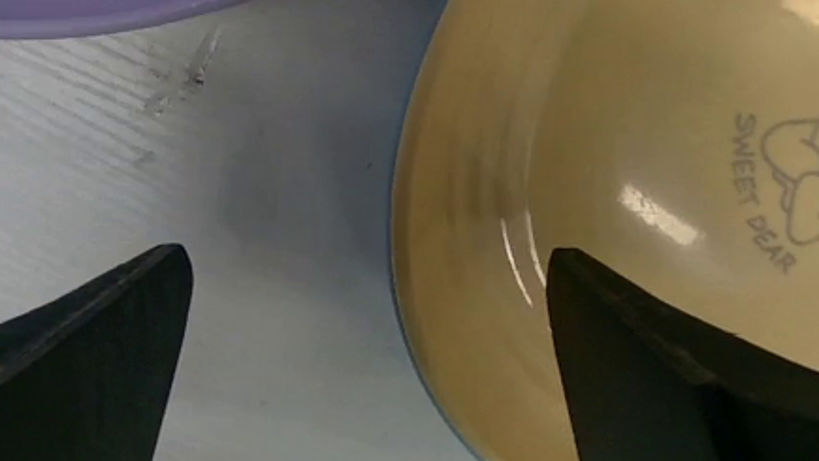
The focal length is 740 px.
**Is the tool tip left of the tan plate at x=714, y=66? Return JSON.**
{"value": true}

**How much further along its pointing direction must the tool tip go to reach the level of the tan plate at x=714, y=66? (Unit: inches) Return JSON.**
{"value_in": 1.3}

